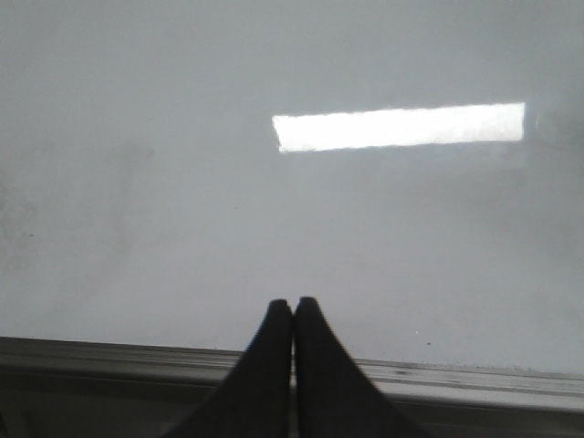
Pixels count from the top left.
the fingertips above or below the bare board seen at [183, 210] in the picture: Below.
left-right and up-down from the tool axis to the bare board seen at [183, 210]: 0.074m to the left and 0.037m down.
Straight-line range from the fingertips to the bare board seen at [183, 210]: 0.205m.
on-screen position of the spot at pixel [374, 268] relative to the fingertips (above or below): Above.
